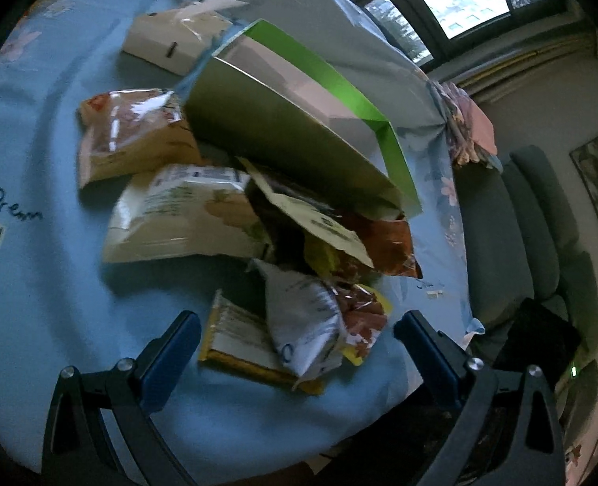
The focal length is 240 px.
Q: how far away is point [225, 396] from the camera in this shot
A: 11 centimetres.
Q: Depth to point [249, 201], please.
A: 13 centimetres.
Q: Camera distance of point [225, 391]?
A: 12 centimetres.
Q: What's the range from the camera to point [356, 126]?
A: 36 centimetres.
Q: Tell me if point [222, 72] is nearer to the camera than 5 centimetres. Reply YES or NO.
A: NO.
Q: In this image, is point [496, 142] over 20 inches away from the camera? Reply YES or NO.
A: YES.
